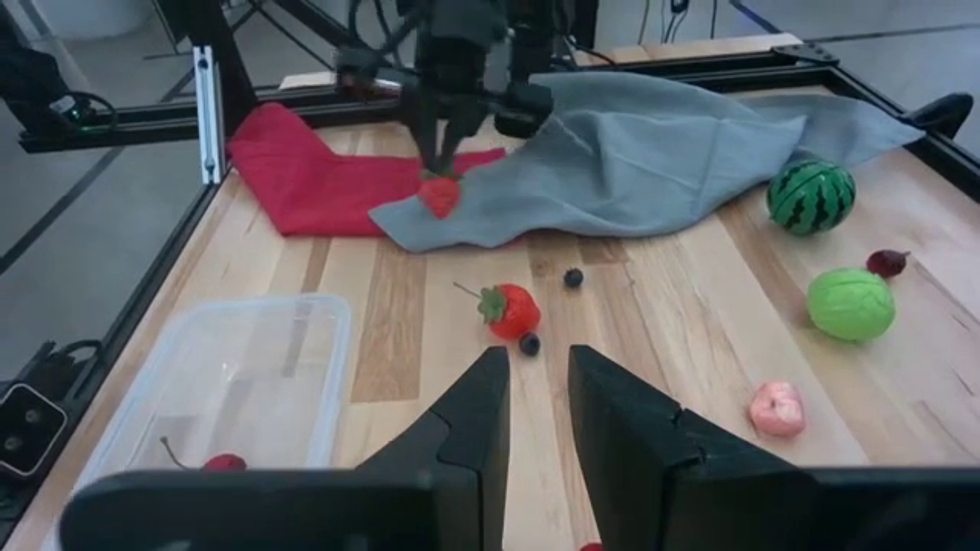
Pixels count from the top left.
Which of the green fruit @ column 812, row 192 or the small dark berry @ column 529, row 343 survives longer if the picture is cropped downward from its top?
the small dark berry
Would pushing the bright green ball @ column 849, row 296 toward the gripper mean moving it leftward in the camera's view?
yes
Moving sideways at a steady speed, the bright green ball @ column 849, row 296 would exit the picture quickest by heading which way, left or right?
right
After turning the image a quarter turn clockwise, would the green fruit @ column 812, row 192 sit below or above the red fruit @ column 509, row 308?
below
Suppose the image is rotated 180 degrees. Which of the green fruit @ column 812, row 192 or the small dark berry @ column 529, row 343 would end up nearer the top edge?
the small dark berry
